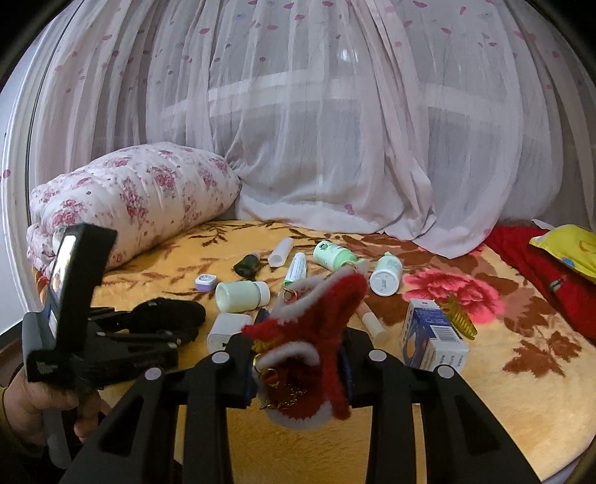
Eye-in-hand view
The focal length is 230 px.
measured distance the spot at (x=303, y=146) to the white curtain seen at (x=316, y=130) = 6.2 centimetres
the white curtain seen at (x=316, y=130) depth (from camera) = 58.2 centimetres
the spot at (x=289, y=442) z-depth = 10.9 centimetres
sensor-to-spot at (x=379, y=324) distance = 25.7 centimetres
front-most of the spot at (x=131, y=106), the spot at (x=487, y=309) = the spot at (x=487, y=309)
straight-line distance the spot at (x=487, y=309) to the spot at (x=131, y=106) = 136.0 centimetres
depth of the spot at (x=303, y=146) = 61.3 centimetres
depth at the spot at (x=282, y=99) = 57.6 centimetres
